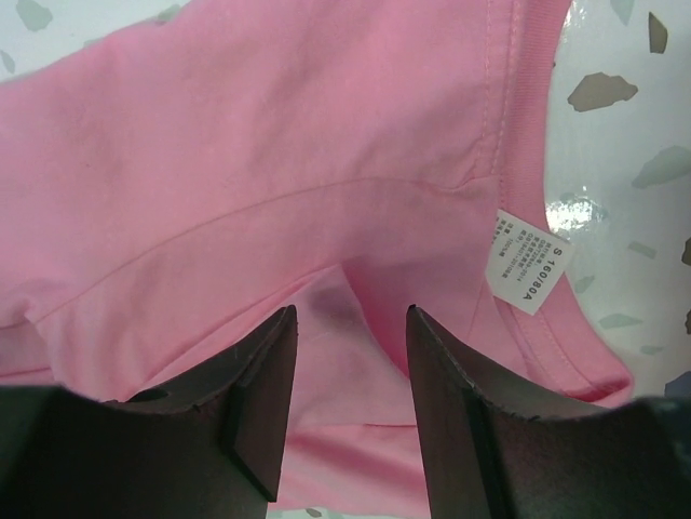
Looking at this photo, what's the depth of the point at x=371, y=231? Roughly 17 centimeters.
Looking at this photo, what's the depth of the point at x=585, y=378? Roughly 17 centimeters.
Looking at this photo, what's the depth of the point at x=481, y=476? Roughly 6 centimeters.
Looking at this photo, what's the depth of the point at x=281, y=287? Roughly 18 centimeters.
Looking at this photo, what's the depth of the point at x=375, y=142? Roughly 15 centimeters.
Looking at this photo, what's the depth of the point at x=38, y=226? Roughly 19 centimeters.
